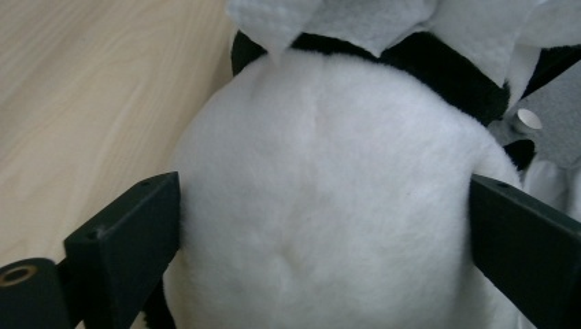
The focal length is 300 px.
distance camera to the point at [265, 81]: 8.9 cm.
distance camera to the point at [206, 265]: 8.7 cm.
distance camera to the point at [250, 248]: 8.2 cm.
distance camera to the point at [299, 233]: 7.9 cm.
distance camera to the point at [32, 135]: 16.4 cm.
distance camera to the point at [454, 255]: 7.9 cm.
